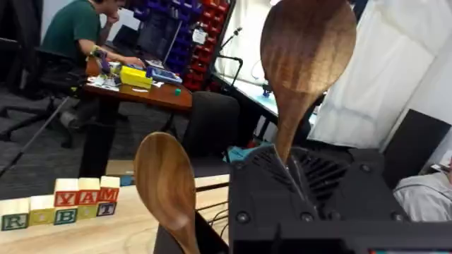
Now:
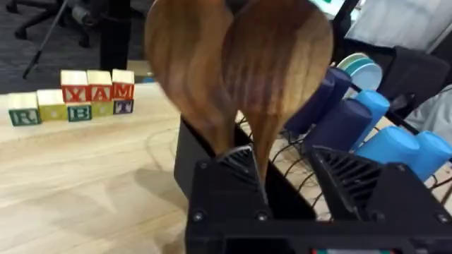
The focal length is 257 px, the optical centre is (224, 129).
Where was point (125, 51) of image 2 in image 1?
[106, 153]
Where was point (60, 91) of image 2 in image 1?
[52, 196]
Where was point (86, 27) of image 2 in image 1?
[71, 129]
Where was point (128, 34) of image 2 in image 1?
[112, 137]
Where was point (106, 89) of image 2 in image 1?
[94, 193]
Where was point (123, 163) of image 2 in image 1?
out of view
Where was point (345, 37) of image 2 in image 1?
[308, 138]
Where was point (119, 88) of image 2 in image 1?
[105, 192]
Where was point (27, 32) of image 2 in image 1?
[11, 134]
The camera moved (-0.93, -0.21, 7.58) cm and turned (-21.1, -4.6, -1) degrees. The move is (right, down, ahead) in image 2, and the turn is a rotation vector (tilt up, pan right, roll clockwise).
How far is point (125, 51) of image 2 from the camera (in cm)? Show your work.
Match in image 1: (106, 153)
Lens distortion: small
Corrected for the turn = (106, 153) rotated by (21.1, 4.6, 1) degrees = (127, 55)
Parallax in y = 55 − 51 = 4 px, too small to triangulate
Depth by eye ≈ 152.4 cm
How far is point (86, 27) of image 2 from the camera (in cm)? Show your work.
Match in image 1: (71, 129)
Lens distortion: small
Corrected for the turn = (71, 129) rotated by (21.1, 4.6, 1) degrees = (89, 29)
Parallax in x = 89 − 86 = 3 px, too small to triangulate
Depth by eye ≈ 207.6 cm
